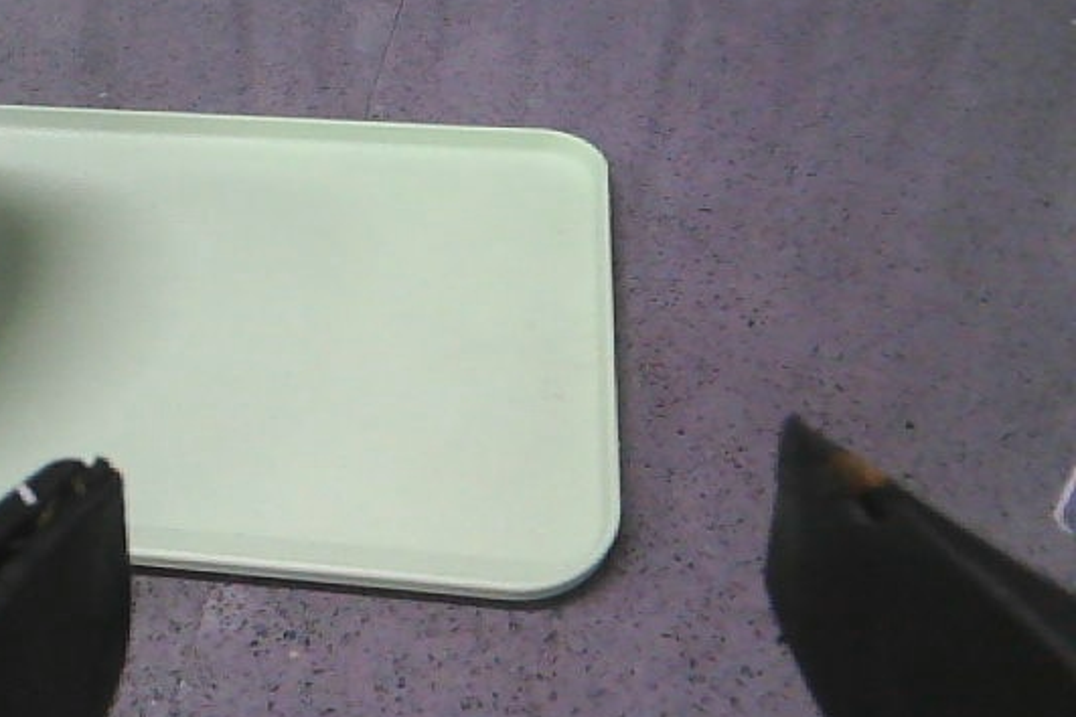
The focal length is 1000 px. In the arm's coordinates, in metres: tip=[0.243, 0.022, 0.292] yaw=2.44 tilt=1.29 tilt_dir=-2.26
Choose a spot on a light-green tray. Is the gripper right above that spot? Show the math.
Light-green tray: pixel (327, 335)
Going straight down, the gripper lands: below the image
Gap right in the image: about -0.054 m
Gap up in the image: about 0.232 m
Image right, in the arm's axes = (cos(yaw), sin(yaw)) = (cos(2.44), sin(2.44)) = (-0.764, 0.645)
Image up, in the arm's axes = (-sin(yaw), cos(yaw)) = (-0.645, -0.764)
Move = gap right * image right + gap up * image up = -0.054 * (-0.764, 0.645) + 0.232 * (-0.645, -0.764) = (-0.108, -0.212) m
New position = tip + move = (0.243, 0.022) + (-0.108, -0.212) = (0.135, -0.190) m
Length of the move = sqrt((-0.108)^2 + (-0.212)^2) = 0.238 m
Lined up (within 0.02 m)? 0.238 >= 0.02, so no
